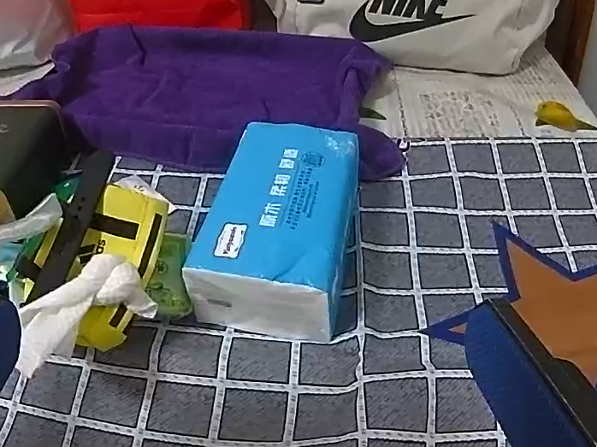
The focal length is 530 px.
Width-wise, the blue tissue pack comes in at 9 centimeters.
